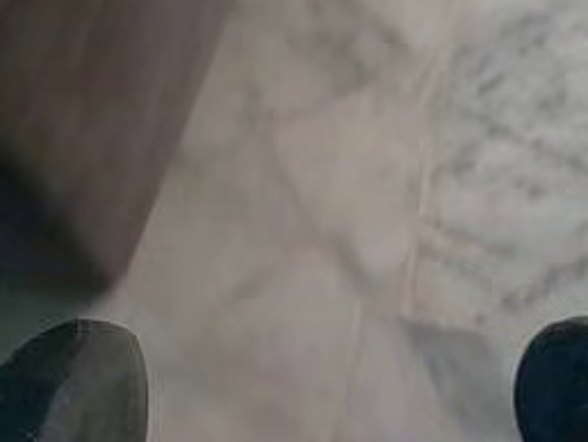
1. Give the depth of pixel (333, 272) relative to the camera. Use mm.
approximately 690 mm
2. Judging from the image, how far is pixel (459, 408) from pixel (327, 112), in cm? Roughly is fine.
approximately 25 cm
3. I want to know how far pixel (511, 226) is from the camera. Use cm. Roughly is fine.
approximately 70 cm
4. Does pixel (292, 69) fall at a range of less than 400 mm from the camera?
no
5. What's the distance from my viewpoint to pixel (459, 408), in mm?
approximately 662 mm
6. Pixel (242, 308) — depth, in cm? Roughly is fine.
approximately 68 cm
